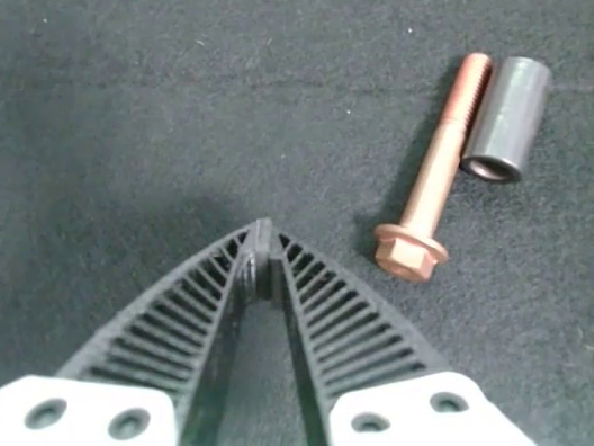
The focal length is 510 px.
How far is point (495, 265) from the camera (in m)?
0.145
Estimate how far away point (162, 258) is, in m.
0.154
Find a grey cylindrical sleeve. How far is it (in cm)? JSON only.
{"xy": [505, 121], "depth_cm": 14.4}
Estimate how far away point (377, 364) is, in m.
0.087
